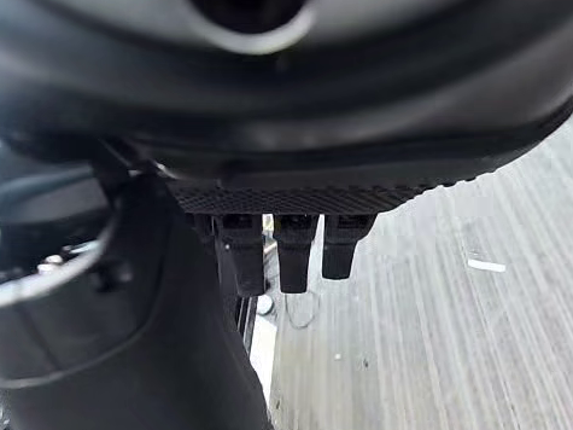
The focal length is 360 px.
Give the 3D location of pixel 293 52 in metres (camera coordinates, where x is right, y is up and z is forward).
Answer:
(0.001, 0.023, 0.054)

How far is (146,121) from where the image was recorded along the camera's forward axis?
5.5cm

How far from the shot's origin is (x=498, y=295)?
1.806 ft

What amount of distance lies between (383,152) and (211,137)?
0.030m

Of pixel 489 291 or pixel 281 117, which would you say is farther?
pixel 489 291

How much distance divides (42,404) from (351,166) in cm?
6.3

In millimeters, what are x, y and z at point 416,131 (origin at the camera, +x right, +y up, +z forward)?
(22, 14, 63)

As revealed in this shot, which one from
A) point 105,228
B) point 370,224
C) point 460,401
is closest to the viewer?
point 105,228

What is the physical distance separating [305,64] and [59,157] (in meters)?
0.037

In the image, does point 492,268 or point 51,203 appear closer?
point 51,203

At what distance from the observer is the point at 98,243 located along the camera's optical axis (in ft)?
0.161

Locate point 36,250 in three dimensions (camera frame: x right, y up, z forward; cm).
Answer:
(-3.7, -0.5, 5.3)

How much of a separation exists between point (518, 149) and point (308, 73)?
0.143ft

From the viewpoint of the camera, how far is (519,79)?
59 millimetres

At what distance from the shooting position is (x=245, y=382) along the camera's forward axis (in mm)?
75

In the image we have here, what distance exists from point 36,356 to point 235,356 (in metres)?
0.034

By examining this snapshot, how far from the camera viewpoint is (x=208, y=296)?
0.064 meters

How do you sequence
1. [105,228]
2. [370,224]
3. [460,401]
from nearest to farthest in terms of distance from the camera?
[105,228] < [370,224] < [460,401]

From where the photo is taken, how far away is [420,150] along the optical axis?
0.216ft

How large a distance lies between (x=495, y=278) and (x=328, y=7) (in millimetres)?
624

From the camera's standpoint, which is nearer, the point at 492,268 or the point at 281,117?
the point at 281,117

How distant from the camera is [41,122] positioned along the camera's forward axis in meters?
0.051

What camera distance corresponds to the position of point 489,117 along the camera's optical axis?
6.3cm
